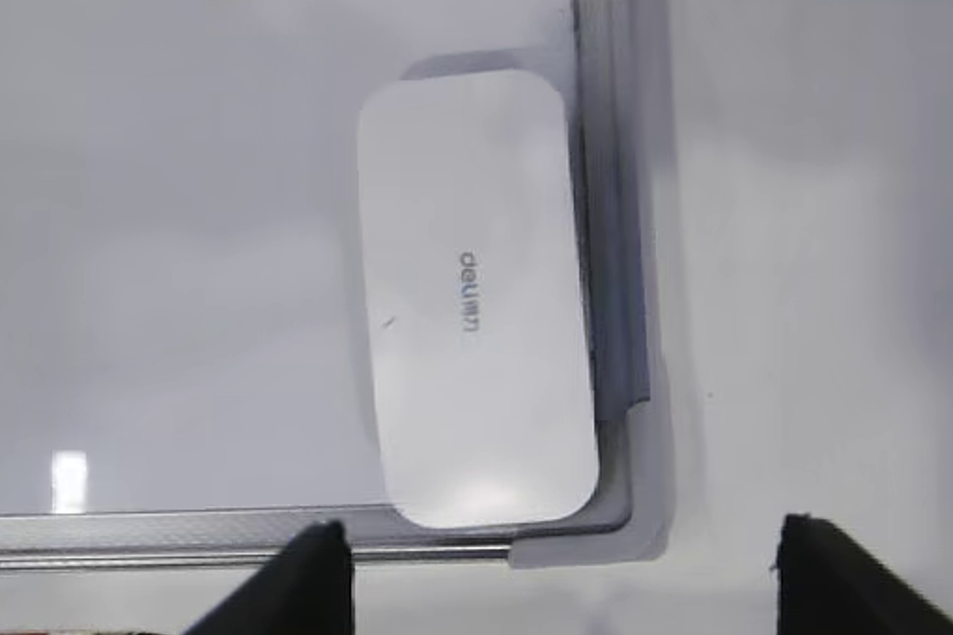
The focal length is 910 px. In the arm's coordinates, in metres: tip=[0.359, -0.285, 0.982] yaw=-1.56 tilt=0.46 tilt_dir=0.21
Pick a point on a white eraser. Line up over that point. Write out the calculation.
White eraser: pixel (475, 299)
Spot straight below the gripper: (596, 488)
Error right in the picture ~ -0.033 m
Error up in the picture ~ 0.052 m
Picture right, in the arm's axes = (cos(yaw), sin(yaw)) = (cos(-1.56), sin(-1.56)) = (0.011, -1.000)
Picture up, in the arm's axes = (-sin(yaw), cos(yaw)) = (1.000, 0.011)
Move = error right * picture right + error up * picture up = -0.033 * (0.011, -1.000) + 0.052 * (1.000, 0.011) = (0.052, 0.034) m
Target = tip + move = (0.359, -0.285) + (0.052, 0.034) = (0.411, -0.251) m
Length of the move = sqrt(0.052**2 + 0.034**2) = 0.062 m
Lined up already (within 0.02 m)? 0.062 >= 0.02, so no
